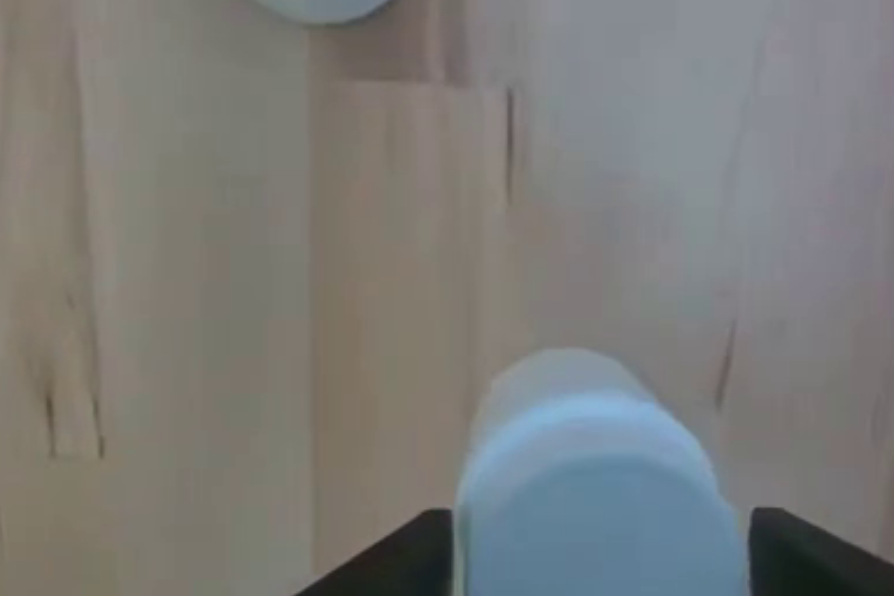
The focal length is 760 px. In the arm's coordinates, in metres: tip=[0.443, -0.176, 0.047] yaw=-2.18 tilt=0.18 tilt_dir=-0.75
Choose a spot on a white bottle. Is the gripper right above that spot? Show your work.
White bottle: pixel (604, 552)
Spot straight below the gripper: (606, 537)
Error right in the picture ~ -0.001 m
Error up in the picture ~ 0.004 m
Picture right, in the arm's axes = (cos(yaw), sin(yaw)) = (cos(-2.18), sin(-2.18)) = (-0.572, -0.820)
Picture up, in the arm's axes = (-sin(yaw), cos(yaw)) = (0.820, -0.572)
Move = error right * picture right + error up * picture up = -0.001 * (-0.572, -0.820) + 0.004 * (0.820, -0.572) = (0.004, -0.001) m
Target = tip + move = (0.443, -0.176) + (0.004, -0.001) = (0.447, -0.177) m
Distance to move = sqrt(0.004**2 + (-0.001)**2) = 0.004 m
Lined up (within 0.02 m)? 0.004 < 0.02, so yes
